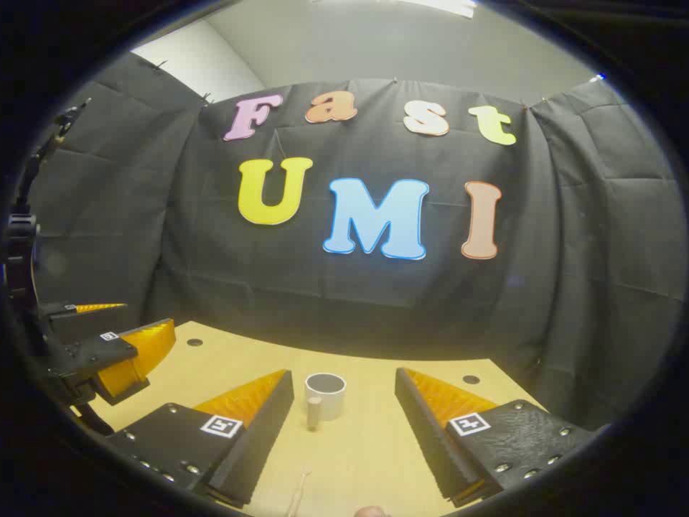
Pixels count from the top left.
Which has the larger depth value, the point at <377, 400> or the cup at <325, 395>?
The point at <377, 400>.

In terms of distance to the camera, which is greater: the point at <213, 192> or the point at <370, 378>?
The point at <213, 192>.

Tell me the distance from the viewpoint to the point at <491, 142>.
~0.714 m.

